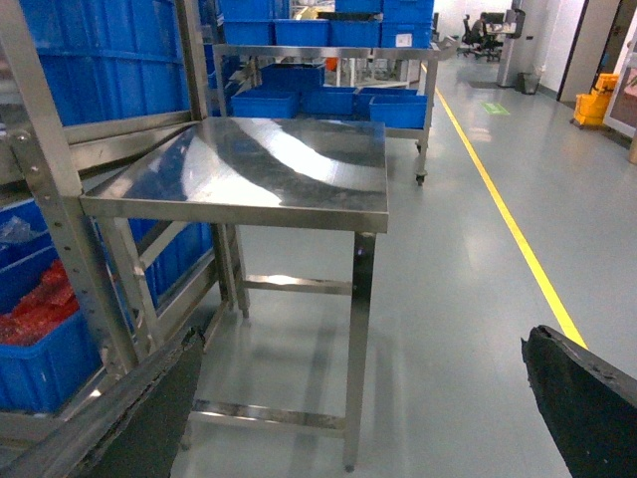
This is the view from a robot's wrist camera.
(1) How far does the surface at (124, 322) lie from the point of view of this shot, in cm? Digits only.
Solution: 85.0
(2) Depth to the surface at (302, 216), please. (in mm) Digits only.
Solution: 660
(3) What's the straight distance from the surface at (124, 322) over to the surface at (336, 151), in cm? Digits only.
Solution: 59.9
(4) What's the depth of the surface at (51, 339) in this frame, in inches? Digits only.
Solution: 30.8
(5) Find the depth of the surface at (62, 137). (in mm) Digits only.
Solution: 644
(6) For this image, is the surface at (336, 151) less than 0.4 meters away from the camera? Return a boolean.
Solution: false
